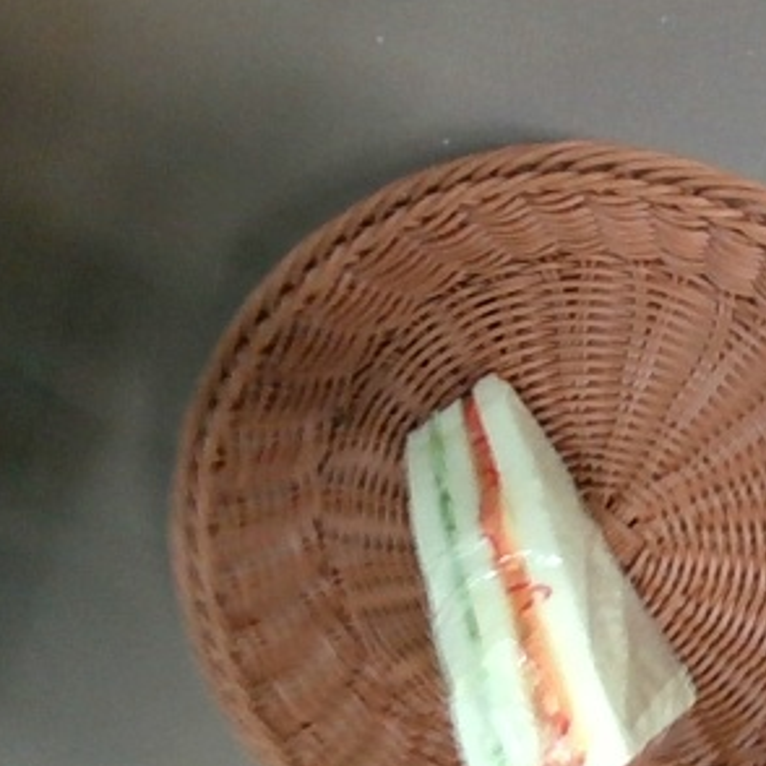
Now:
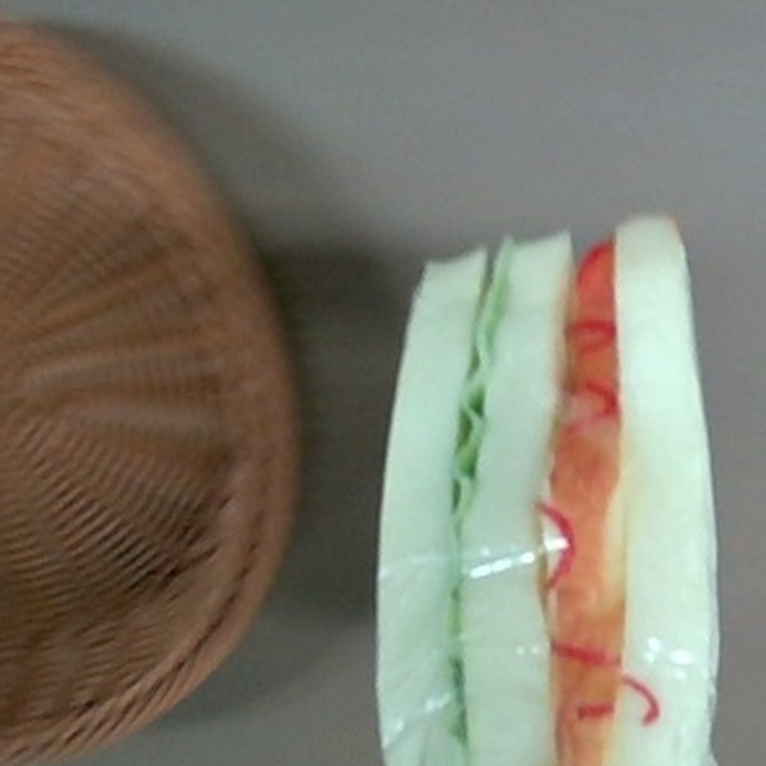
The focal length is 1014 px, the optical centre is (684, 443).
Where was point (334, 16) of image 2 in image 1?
out of view
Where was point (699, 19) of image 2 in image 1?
out of view
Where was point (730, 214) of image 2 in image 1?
out of view
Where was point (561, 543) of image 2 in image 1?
out of view
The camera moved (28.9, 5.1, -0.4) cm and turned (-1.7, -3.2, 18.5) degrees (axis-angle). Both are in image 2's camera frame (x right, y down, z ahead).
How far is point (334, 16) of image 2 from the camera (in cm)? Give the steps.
In image 1: out of view, so can't triangulate
Estimated depth ≈ 37.5 cm
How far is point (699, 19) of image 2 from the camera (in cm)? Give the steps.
In image 1: out of view, so can't triangulate
Estimated depth ≈ 37.4 cm
